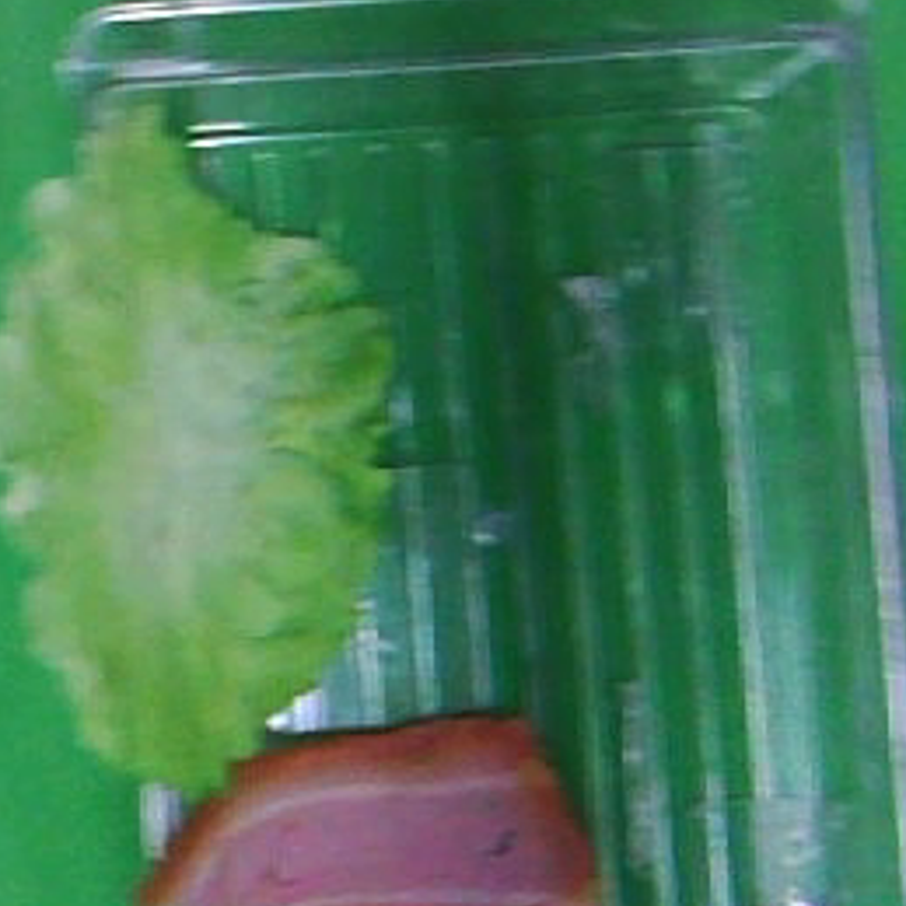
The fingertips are 220 mm off the table.
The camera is 339 mm above the table.
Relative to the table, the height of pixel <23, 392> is 85 mm.
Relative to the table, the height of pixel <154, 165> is 32 mm.
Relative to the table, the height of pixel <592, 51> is 20 mm.
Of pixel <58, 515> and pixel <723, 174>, pixel <723, 174> is lower.
